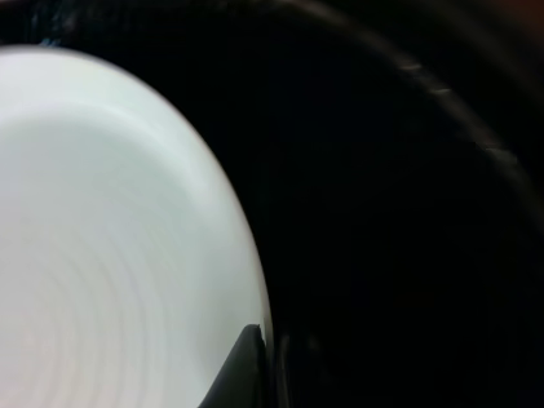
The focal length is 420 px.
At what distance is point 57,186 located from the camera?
0.456 ft

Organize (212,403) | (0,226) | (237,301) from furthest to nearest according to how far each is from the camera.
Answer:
(0,226) → (237,301) → (212,403)

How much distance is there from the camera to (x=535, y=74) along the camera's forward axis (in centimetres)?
10.3

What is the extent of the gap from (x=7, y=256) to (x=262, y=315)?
0.297ft

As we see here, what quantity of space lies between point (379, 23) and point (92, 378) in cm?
13.3

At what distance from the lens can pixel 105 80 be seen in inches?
5.48

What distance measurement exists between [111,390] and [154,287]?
3.3 cm

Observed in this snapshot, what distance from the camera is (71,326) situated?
0.427 feet

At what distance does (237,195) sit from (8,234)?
0.082 m

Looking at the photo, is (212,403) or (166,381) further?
(166,381)

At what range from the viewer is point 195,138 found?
0.423 feet

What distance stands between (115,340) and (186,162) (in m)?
0.059

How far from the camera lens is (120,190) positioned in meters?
0.134

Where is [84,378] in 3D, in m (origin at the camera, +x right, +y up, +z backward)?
(-0.058, -0.054, -0.127)

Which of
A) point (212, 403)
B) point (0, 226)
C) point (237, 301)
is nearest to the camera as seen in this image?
point (212, 403)

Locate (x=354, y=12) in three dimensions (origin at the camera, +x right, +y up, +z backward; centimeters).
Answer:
(2.3, 5.3, -11.6)

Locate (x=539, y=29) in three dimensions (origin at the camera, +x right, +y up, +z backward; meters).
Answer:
(0.070, 0.046, -0.110)

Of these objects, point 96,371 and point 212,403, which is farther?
point 96,371

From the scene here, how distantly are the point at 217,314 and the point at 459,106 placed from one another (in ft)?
0.283

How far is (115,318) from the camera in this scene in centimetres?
12.8

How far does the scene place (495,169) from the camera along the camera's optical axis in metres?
0.105

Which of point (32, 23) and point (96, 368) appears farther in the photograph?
point (32, 23)

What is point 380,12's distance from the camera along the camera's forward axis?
11.3 centimetres
